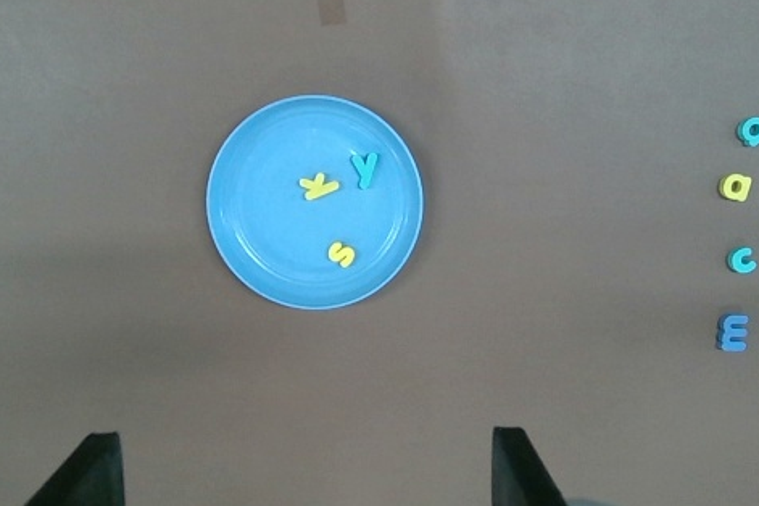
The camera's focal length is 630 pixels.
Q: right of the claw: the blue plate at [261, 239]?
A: no
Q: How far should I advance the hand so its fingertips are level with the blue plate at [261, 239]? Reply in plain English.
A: Something like 17.0in.
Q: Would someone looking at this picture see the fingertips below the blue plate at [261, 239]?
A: Yes.
